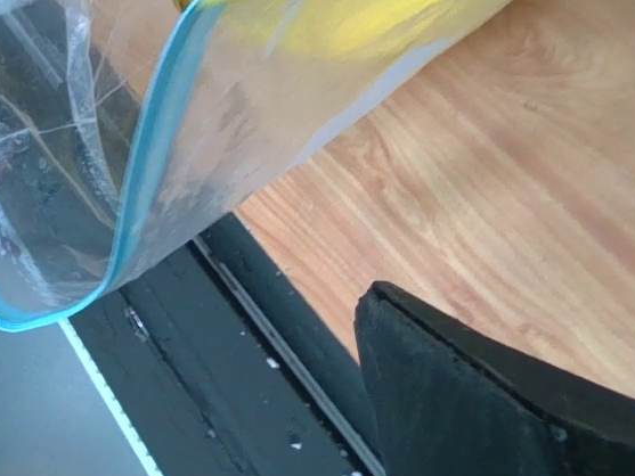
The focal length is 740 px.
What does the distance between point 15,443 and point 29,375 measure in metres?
0.06

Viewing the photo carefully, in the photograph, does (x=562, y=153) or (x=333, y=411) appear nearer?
(x=562, y=153)

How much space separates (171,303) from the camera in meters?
0.45

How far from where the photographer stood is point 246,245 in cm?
42.7

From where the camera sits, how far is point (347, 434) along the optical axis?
39.7 centimetres

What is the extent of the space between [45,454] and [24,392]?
0.05 metres

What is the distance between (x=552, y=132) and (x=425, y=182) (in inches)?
2.30

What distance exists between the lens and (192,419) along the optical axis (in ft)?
1.45

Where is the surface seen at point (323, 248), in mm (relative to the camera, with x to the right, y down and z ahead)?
(1, 6, 395)

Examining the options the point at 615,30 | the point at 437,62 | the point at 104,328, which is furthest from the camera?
the point at 104,328

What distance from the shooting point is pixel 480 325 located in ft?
1.16

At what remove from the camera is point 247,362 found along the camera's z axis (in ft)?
1.39

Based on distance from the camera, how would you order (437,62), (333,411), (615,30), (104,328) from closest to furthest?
1. (615,30)
2. (437,62)
3. (333,411)
4. (104,328)

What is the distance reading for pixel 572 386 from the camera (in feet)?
0.32

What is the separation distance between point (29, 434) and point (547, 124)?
1.380 ft

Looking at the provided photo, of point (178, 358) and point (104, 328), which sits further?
point (104, 328)

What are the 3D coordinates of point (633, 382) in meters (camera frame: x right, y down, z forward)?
(0.119, 0.056, 0.322)

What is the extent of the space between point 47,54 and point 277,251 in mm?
248

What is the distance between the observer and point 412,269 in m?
0.37

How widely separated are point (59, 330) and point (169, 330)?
111 millimetres

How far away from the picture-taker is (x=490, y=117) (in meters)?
0.35

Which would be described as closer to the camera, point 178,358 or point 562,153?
point 562,153

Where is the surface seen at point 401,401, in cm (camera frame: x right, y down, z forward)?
(1.3, 2.7, 12.8)
